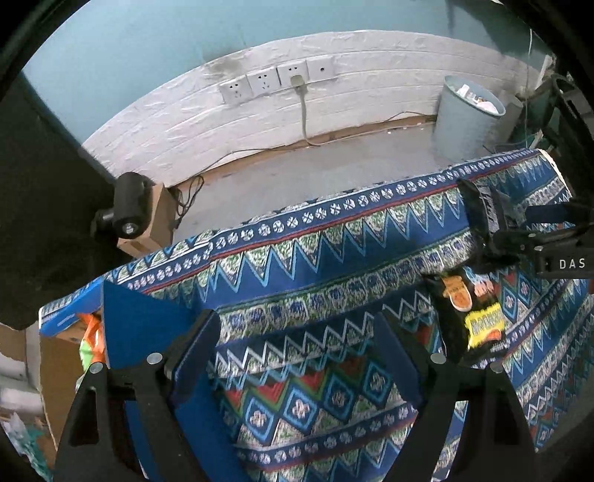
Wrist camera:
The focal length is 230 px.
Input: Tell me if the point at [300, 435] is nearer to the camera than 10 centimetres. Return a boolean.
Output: false
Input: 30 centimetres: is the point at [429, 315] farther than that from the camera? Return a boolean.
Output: false
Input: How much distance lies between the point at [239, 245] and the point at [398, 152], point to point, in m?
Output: 0.739 metres
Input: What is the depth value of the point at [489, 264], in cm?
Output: Maybe 16.5 centimetres.
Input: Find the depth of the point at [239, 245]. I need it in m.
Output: Maybe 0.209 metres.
